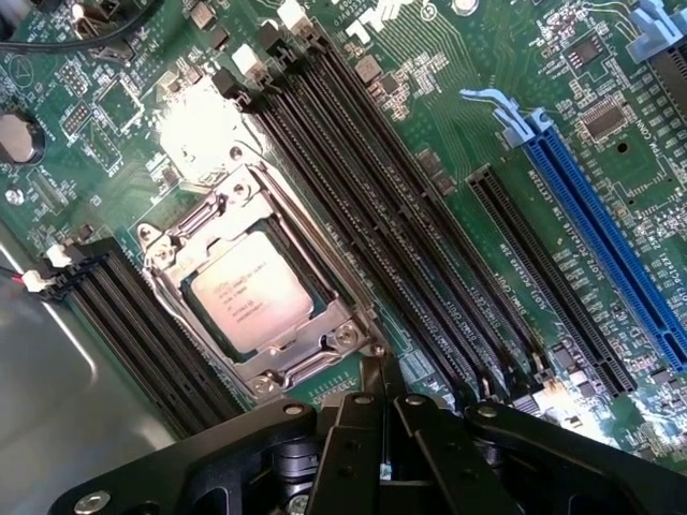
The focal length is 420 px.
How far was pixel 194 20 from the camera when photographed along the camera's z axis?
151mm

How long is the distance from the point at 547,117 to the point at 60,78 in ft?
0.61

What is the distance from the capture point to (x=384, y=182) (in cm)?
14.5

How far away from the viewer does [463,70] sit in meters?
0.14

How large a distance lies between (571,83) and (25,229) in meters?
0.23

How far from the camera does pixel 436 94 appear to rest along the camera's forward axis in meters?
0.14

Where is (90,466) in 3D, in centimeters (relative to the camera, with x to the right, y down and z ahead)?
(-10.6, 8.6, 17.6)

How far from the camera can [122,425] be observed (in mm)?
197

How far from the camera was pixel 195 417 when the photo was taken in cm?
19.8

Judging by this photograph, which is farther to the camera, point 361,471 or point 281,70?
point 281,70

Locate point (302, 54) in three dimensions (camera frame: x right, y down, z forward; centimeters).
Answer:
(-1.4, -7.0, 14.1)

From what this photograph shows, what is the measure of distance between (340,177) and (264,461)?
0.09 metres

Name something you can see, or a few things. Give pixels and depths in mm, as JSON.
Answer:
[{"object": "motherboard", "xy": [451, 118], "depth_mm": 140}, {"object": "metal-framed socket", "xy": [161, 249], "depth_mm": 175}]

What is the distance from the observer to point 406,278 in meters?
0.15

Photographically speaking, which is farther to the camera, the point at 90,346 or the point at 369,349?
the point at 90,346

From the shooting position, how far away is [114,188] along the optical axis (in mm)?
179

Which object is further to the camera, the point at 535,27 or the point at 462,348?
the point at 462,348

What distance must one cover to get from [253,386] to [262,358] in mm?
15
